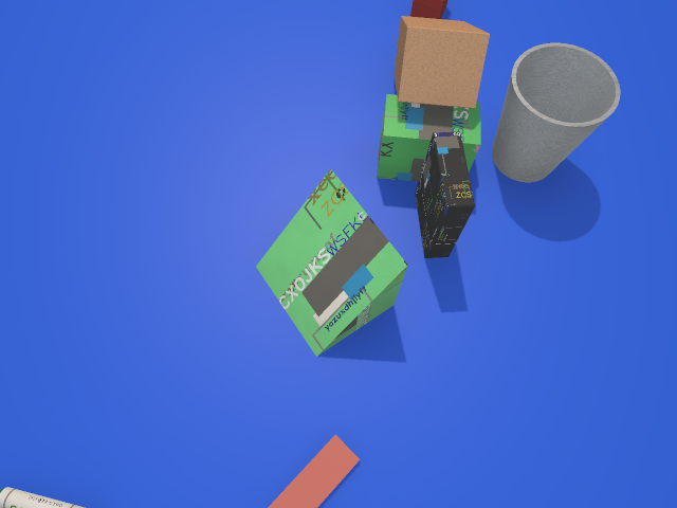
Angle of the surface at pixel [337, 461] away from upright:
90 degrees
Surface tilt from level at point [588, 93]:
82 degrees
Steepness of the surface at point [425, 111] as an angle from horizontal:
0 degrees
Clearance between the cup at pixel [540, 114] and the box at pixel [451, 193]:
0.045 m
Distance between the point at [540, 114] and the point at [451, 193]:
0.083 m
